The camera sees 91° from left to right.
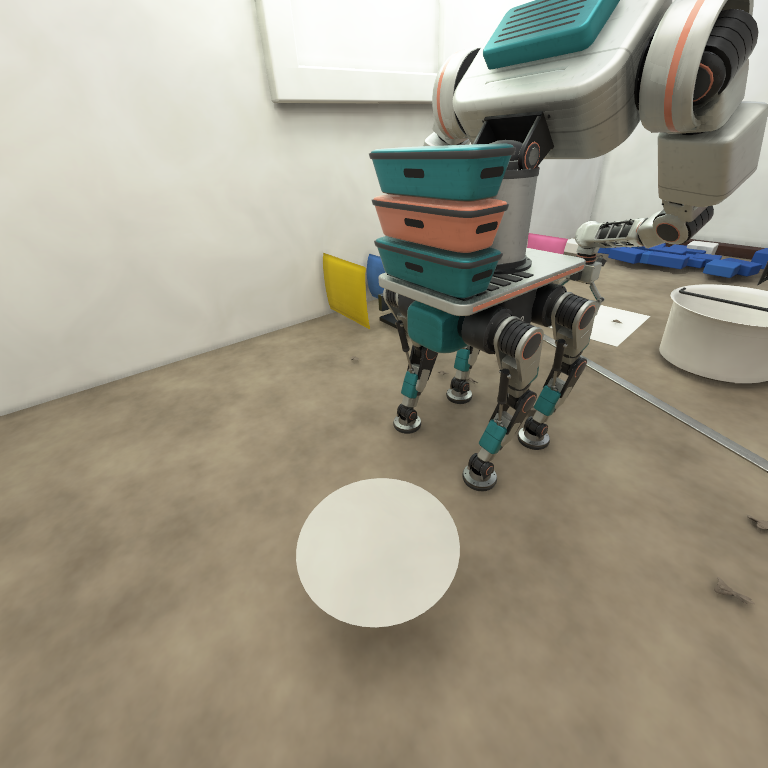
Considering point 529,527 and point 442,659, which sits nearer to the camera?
point 442,659

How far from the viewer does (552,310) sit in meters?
0.94

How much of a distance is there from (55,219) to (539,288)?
1663 millimetres

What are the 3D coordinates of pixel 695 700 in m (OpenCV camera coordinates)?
(0.541, 0.550, 0.649)

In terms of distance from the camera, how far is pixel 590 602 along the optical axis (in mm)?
792

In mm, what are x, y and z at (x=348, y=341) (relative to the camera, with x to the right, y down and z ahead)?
(-180, -215, 1890)

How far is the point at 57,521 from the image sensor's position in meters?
1.03

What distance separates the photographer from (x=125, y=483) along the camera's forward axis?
3.750 ft

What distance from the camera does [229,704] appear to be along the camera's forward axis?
0.68 meters

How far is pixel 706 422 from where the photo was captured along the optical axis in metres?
1.25

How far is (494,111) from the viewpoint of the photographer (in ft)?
2.73

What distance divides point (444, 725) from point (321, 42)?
2.31 meters

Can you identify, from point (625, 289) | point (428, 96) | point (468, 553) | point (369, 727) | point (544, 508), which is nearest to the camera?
point (369, 727)

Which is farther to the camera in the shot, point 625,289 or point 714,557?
point 625,289

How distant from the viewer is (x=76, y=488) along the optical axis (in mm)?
1135

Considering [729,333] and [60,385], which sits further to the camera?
[60,385]

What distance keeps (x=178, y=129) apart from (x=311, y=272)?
80.5 cm

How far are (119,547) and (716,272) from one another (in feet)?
10.75

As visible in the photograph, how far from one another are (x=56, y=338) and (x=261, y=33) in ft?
4.76

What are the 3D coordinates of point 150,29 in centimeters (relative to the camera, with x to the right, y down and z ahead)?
(-80.8, -122.7, 129.4)

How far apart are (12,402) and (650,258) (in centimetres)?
361.2

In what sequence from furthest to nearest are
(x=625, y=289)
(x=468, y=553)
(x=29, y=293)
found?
1. (x=625, y=289)
2. (x=29, y=293)
3. (x=468, y=553)

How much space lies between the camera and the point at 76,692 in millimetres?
701
